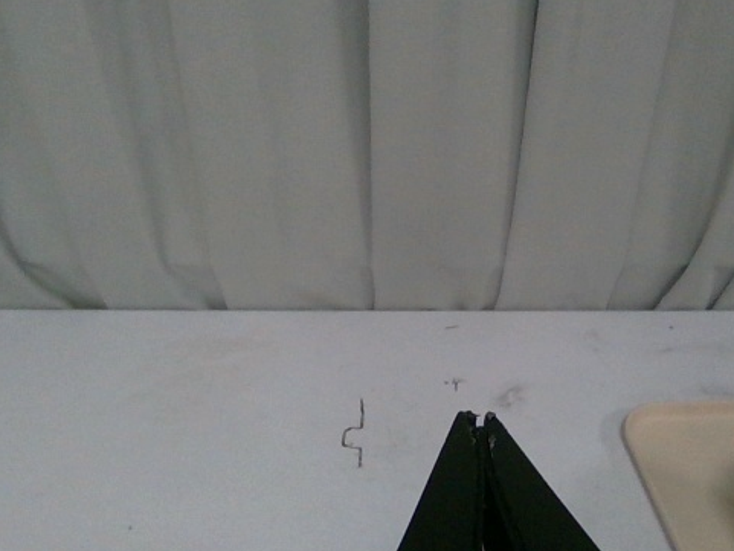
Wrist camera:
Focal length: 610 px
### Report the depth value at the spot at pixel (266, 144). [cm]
49.1 centimetres

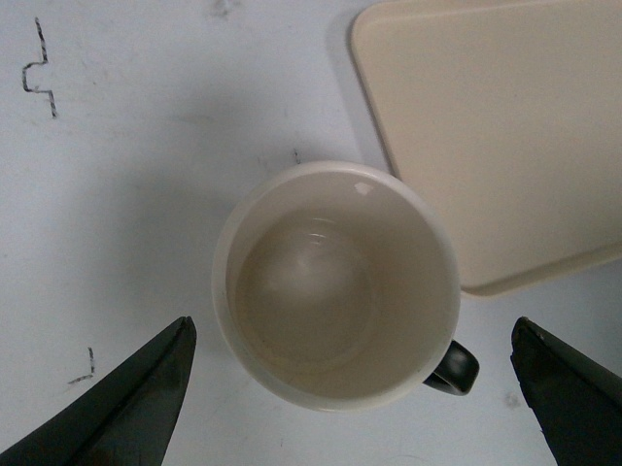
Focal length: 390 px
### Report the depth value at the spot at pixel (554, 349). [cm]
8.5 centimetres

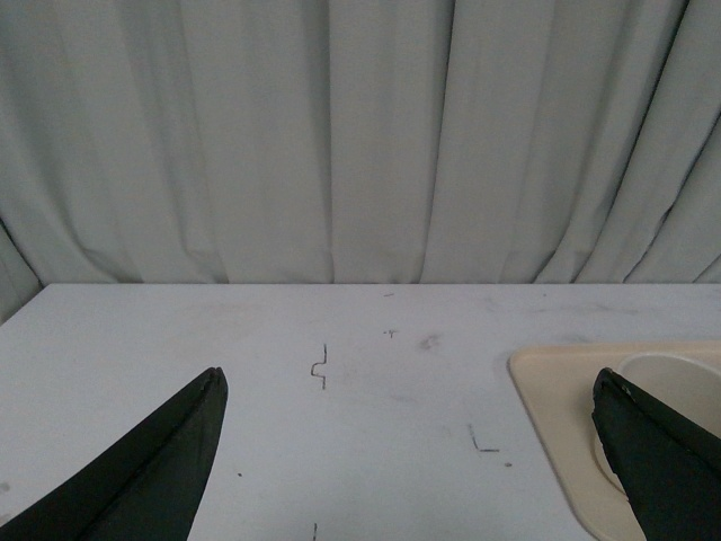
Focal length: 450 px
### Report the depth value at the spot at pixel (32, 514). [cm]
6.1 centimetres

